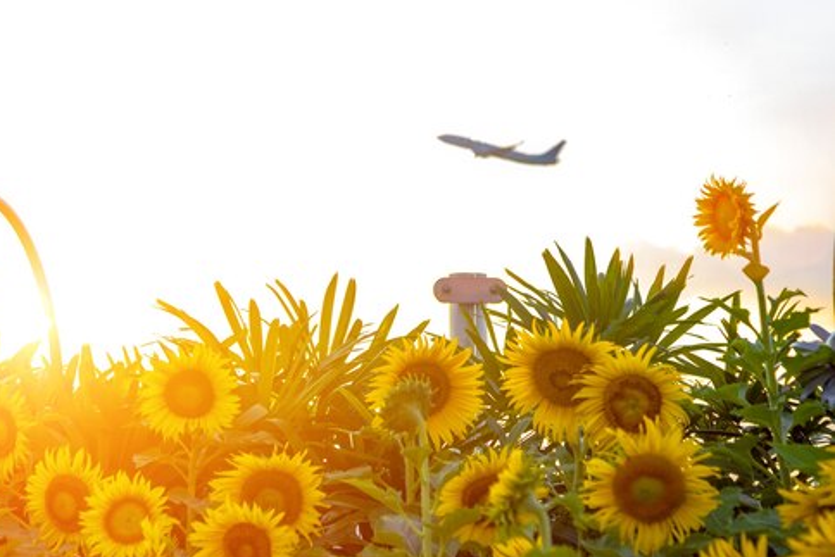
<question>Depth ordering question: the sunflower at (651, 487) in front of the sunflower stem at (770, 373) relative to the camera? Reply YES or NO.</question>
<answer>YES.</answer>
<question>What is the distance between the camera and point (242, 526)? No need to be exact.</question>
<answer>2.1 metres.</answer>
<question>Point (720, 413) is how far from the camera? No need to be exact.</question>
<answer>2.8 metres.</answer>
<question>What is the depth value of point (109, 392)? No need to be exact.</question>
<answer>2.6 metres.</answer>
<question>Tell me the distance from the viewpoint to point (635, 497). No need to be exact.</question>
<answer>2.0 metres.</answer>
